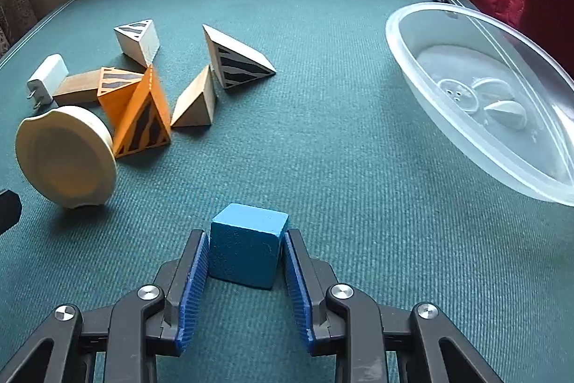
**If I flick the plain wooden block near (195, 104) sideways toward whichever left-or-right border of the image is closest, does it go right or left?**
left

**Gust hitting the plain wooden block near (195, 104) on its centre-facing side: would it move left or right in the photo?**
left

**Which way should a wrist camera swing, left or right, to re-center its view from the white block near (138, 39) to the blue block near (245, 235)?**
right

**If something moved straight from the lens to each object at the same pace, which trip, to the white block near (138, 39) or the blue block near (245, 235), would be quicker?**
the blue block

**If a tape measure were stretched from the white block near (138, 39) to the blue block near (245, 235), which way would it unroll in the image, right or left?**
right

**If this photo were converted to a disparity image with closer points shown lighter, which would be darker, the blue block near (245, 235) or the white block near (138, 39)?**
the white block

